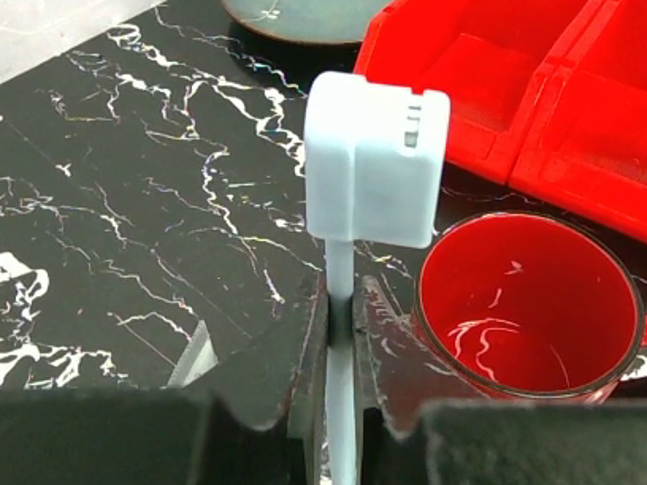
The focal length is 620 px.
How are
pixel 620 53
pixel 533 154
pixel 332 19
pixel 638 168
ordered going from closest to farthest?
pixel 533 154 → pixel 638 168 → pixel 620 53 → pixel 332 19

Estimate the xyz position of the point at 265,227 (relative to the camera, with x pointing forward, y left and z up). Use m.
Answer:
(0.391, 0.036, 0.010)

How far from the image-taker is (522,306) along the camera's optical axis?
0.306 meters

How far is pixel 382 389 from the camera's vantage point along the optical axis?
8.2 cm

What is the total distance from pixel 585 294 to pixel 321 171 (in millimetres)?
210

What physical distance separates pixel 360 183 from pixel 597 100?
415mm

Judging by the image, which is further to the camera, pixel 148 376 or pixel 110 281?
pixel 110 281

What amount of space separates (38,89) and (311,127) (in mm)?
475

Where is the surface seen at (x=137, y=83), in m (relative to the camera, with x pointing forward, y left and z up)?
(0.496, 0.149, 0.128)

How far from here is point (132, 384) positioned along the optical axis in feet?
1.073

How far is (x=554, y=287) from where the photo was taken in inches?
11.12

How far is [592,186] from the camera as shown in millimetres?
343

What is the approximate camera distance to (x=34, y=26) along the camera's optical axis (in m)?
0.500

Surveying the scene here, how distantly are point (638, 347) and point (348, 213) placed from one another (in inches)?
6.72

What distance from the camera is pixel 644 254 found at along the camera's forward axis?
0.362 m

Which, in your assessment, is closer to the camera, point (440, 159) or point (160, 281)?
point (440, 159)

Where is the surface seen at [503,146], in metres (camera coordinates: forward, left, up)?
(0.361, -0.107, 0.057)

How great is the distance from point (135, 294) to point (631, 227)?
0.284 meters

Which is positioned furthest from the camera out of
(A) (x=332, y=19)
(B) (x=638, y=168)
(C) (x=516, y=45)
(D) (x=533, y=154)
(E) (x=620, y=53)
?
(A) (x=332, y=19)

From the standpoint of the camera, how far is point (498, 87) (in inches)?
18.34

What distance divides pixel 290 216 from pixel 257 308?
2.78 inches

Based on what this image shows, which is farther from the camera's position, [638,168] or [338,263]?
[638,168]

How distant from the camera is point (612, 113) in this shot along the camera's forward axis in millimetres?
439
